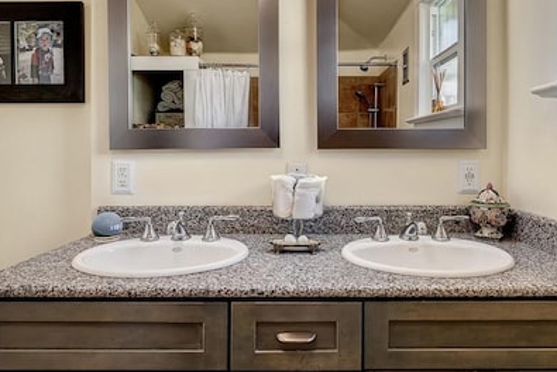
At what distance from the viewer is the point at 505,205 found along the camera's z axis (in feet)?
4.26

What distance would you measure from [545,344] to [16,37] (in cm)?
197

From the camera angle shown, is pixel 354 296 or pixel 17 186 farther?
pixel 17 186

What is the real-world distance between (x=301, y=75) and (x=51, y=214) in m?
1.11

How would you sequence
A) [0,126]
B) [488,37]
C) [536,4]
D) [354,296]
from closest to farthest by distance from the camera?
[354,296]
[536,4]
[488,37]
[0,126]

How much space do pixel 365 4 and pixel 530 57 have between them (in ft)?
1.91

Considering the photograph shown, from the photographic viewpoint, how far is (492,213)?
1.29 meters

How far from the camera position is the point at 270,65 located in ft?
4.61

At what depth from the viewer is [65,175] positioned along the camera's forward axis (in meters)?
1.61

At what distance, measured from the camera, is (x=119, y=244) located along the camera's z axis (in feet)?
4.42

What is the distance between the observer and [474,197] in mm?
1419

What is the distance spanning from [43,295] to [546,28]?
5.01 ft

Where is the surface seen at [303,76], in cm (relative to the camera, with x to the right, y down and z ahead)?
(10, -41, 143)

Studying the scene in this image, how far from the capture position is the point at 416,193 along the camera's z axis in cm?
144

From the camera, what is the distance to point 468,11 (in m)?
1.33

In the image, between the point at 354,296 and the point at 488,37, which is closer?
the point at 354,296

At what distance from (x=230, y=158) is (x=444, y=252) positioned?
81 centimetres

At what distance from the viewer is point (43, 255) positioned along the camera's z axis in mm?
1234

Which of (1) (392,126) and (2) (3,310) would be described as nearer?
(2) (3,310)

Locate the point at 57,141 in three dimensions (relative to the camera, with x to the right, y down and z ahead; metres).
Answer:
(-0.86, -0.18, 1.59)

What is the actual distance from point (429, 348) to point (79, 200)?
1.36 m

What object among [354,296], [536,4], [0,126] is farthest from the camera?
[0,126]

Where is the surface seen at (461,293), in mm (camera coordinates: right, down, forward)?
(419, 241, 898)
